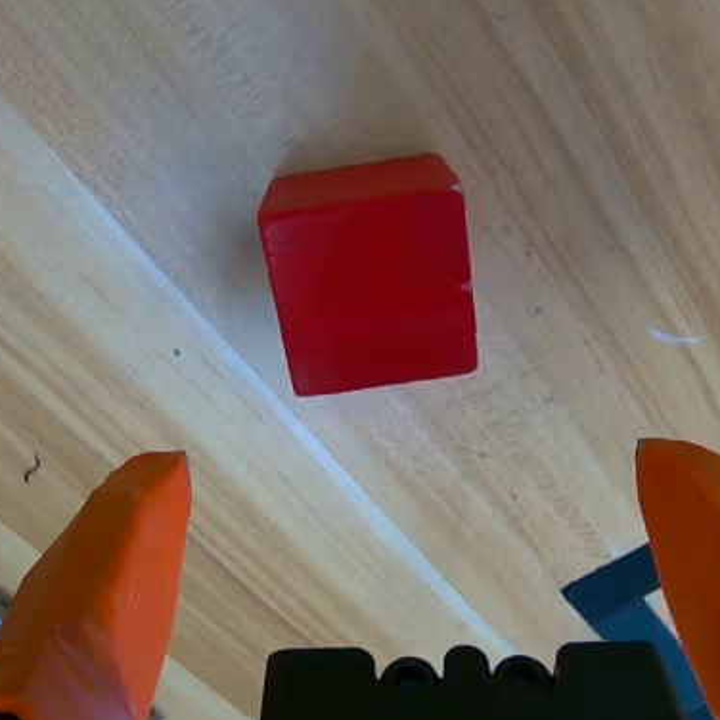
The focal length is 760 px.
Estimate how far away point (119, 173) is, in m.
0.18
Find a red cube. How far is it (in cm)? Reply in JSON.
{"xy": [366, 238], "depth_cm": 14.6}
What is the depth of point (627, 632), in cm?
25.6
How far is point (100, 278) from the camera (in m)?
0.19
